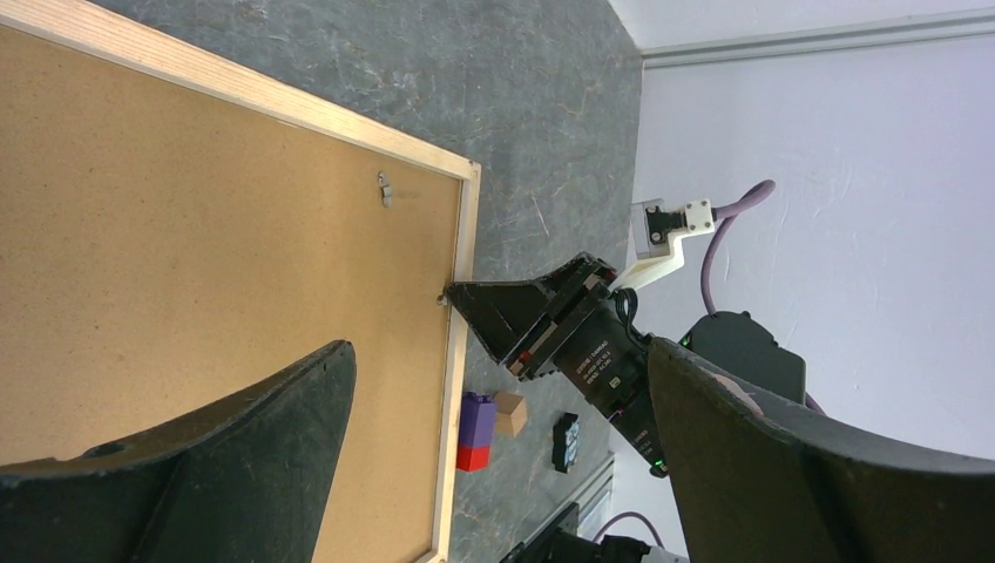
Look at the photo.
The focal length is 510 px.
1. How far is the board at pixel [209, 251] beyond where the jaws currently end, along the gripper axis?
83 mm.
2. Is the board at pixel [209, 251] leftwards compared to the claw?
Yes.
